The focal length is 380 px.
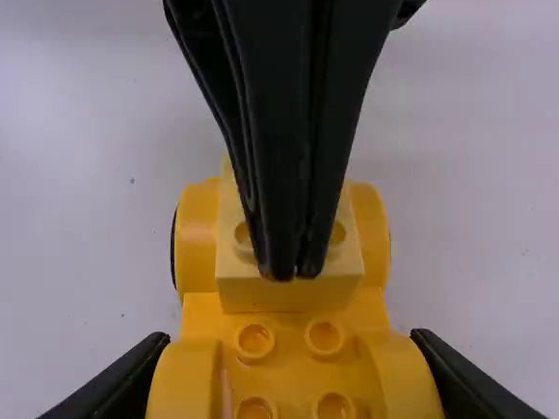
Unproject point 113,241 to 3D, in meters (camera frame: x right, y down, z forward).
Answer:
(-0.056, 0.011, 0.128)

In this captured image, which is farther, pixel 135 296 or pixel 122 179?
pixel 122 179

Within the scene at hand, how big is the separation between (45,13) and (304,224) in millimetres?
245

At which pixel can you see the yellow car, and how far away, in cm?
(290,341), 8.8 cm

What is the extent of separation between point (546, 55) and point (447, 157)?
0.133 meters

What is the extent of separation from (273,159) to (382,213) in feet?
0.154

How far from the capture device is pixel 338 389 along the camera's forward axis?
8.1 centimetres

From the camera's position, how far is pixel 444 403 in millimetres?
72

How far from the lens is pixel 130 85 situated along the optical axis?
0.186 meters

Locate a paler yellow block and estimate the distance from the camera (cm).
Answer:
(290, 293), 8.6 cm

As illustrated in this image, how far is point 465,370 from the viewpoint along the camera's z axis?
0.224 ft

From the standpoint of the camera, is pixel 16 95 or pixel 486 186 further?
pixel 16 95

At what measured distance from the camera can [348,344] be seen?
0.287 feet

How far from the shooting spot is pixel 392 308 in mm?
116

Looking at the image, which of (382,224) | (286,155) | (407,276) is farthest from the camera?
(407,276)

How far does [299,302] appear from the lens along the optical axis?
89 mm

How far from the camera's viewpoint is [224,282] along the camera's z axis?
82mm

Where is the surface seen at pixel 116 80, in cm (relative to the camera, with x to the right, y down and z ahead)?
(-8.1, -6.4, 18.9)

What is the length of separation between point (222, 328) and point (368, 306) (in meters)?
0.037
